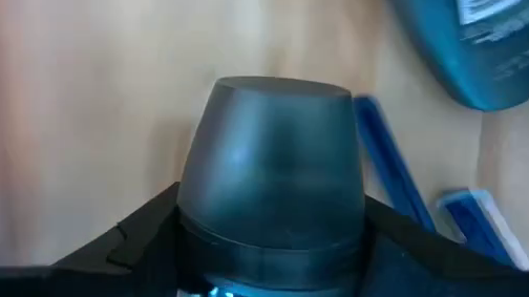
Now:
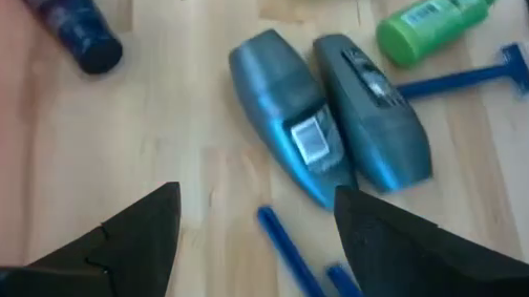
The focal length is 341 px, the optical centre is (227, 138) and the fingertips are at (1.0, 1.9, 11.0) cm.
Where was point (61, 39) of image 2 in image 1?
out of view
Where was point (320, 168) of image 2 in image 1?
[489, 34]
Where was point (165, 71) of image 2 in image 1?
out of view
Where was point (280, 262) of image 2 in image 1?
[376, 178]
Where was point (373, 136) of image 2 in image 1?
out of view
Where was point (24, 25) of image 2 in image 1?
out of view
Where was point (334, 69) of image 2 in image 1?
out of view
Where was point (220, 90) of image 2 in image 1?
out of view
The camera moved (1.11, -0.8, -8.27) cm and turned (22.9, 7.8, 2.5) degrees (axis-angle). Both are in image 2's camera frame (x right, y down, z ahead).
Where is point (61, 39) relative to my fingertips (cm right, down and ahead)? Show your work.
Match in image 1: out of view, so can't triangulate
Depth: about 21.0 cm
Right of the camera = (x - centre x) * depth / focal length = (61 - 227) * 21.0 / 341 = -10.2 cm
Down from the camera = (y - centre y) * depth / focal length = (39 - 138) * 21.0 / 341 = -6.1 cm
Offset = (right, down, depth) - fingertips = (-10.2, -6.1, 21.0) - (1.0, 1.9, 11.0) = (-11.2, -8.0, 10.0) cm
Between the fingers? no
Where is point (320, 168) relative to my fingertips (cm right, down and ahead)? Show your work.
Match in image 1: (489, 34)
Lens distortion: small
Corrected for the turn = (489, 34) rotated by (-22.9, -7.8, -2.5) degrees = (412, 167)
Parallax in x = 412 - 320 = 92 px
Pixels from centre = 412 - 227 = 185 px
Depth = (focal length * move right - pixels from centre * move ahead) / parallax = (341 * 1.11 - 185 * (-8.27)) / 92 = (378.51 - (-1529.95)) / 92 = 1908.46 / 92 = 20.7 cm
Right of the camera = (x - centre x) * depth / focal length = (320 - 227) * 20.7 / 341 = 5.6 cm
Down from the camera = (y - centre y) * depth / focal length = (168 - 138) * 20.7 / 341 = 1.8 cm
Offset = (right, down, depth) - fingertips = (5.6, 1.8, 20.7) - (1.0, 1.9, 11.0) = (4.6, -0.1, 9.7) cm
Between the fingers? no
